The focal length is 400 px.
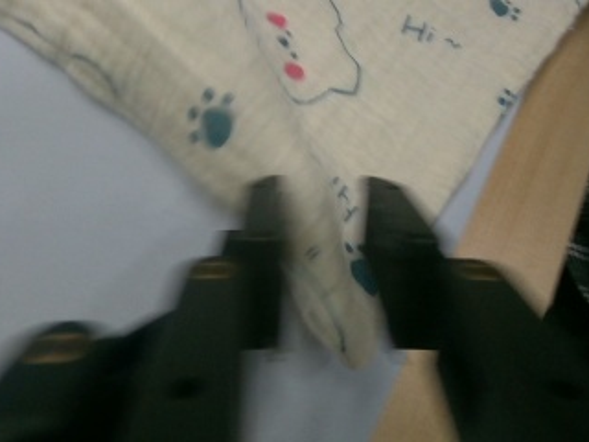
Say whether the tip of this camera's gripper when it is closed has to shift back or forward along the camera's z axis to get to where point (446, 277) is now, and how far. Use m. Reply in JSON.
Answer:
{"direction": "back", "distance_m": 0.039}

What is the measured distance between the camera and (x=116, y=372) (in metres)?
0.061

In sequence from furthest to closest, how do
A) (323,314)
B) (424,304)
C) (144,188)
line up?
(144,188) → (323,314) → (424,304)

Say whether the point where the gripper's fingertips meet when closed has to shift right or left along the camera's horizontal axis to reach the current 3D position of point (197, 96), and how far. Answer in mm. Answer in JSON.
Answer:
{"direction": "left", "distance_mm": 39}

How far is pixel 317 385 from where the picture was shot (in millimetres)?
121

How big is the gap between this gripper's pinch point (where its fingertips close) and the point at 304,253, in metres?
0.008

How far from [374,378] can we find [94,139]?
0.387 feet

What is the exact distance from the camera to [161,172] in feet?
0.419

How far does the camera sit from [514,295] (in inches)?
2.64

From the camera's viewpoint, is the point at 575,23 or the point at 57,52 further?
the point at 575,23

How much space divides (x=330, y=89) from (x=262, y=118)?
0.133 ft

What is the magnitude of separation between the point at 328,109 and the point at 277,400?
0.096 meters

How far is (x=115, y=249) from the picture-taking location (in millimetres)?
131

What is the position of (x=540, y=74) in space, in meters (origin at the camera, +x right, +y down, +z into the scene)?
(0.125, -0.074, 0.200)

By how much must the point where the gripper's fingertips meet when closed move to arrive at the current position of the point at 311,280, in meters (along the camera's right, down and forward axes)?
(-0.006, 0.010, -0.002)

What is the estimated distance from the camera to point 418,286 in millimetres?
78

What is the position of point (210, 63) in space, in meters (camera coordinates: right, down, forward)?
(-0.025, -0.048, 0.121)

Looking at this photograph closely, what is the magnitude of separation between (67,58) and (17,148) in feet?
0.118

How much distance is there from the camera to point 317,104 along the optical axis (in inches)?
5.46

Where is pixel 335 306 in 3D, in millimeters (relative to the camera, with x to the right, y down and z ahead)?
(11, 23, 107)

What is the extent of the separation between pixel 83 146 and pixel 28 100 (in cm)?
2.9

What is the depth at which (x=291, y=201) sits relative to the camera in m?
0.114

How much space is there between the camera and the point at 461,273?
0.243 ft

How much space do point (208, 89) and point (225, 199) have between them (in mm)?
33

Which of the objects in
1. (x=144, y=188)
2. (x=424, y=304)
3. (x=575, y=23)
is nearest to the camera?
(x=424, y=304)

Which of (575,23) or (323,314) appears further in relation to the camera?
(575,23)

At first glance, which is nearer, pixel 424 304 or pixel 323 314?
pixel 424 304
